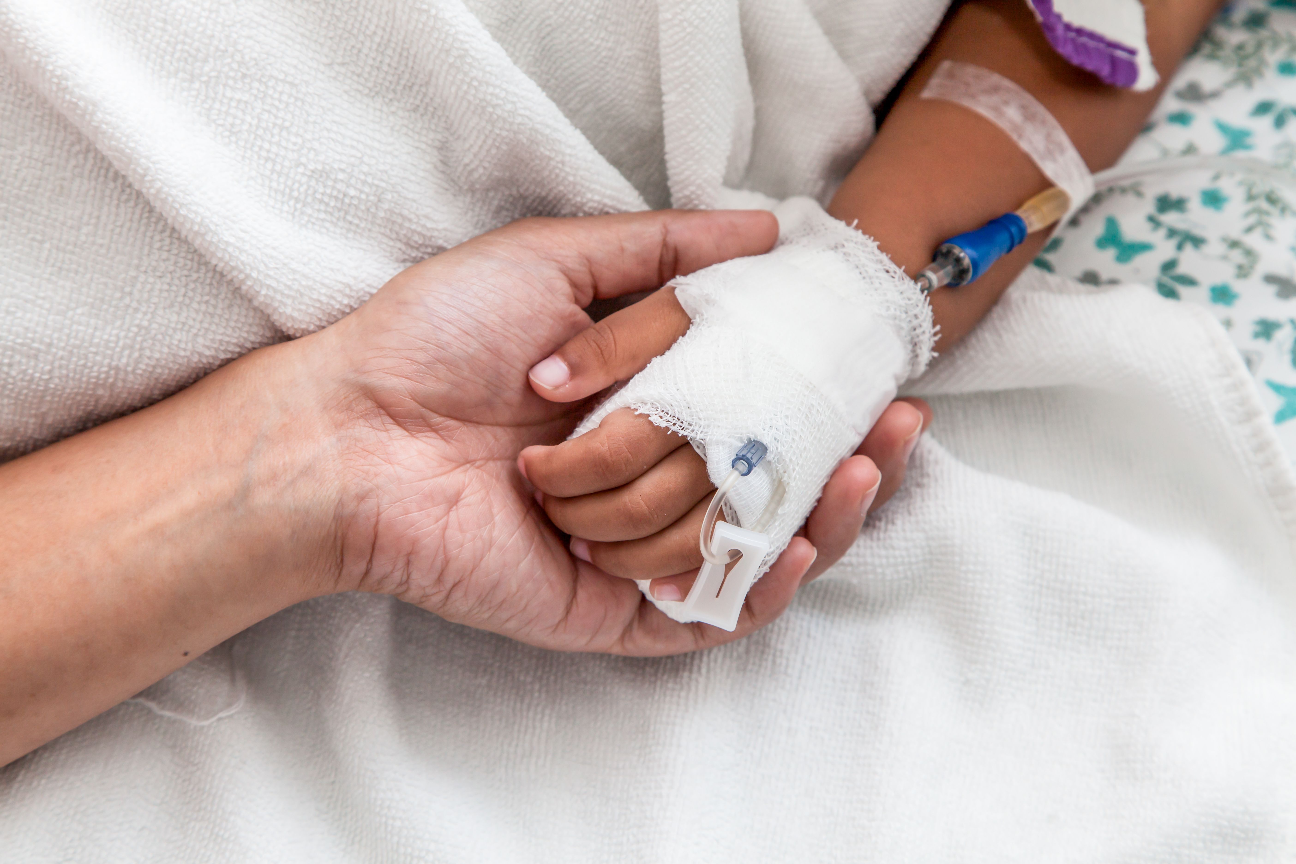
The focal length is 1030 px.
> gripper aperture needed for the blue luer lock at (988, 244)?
10 mm
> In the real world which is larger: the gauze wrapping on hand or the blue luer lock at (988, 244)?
the gauze wrapping on hand
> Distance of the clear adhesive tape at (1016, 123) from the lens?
291 mm
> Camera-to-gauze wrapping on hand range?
240 mm
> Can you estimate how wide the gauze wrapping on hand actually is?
58 mm
